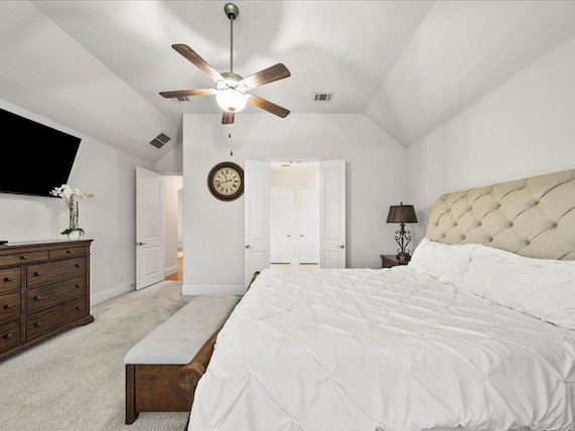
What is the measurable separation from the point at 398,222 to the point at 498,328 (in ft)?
7.35

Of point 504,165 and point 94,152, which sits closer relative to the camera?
point 504,165

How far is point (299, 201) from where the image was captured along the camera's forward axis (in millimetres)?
7454

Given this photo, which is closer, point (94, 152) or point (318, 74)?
point (318, 74)

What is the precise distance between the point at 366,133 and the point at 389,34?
6.49 ft

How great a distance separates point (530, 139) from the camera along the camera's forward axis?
1955 mm

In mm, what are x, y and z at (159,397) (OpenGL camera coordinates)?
(-822, -1171, -1636)

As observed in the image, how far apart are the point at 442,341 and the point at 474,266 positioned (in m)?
1.06

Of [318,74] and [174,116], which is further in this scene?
[174,116]

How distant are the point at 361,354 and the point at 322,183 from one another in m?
3.35

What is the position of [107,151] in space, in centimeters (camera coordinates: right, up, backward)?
(-296, 105, -418)

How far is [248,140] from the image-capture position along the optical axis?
14.3 feet

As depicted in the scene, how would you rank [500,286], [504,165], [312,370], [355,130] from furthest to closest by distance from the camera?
[355,130]
[504,165]
[500,286]
[312,370]

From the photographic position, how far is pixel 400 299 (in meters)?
1.72

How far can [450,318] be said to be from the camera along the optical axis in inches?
53.4

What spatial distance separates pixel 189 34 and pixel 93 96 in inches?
69.1

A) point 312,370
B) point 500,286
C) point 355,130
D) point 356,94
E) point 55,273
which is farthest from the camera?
point 355,130

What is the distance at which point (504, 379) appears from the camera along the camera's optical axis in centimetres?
99

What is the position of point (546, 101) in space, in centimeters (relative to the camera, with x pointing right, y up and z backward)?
(189, 83, -182)

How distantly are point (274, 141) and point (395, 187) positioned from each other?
2.20 metres

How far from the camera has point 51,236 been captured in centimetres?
327

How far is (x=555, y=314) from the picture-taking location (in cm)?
127

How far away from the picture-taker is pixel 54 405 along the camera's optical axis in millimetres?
1784
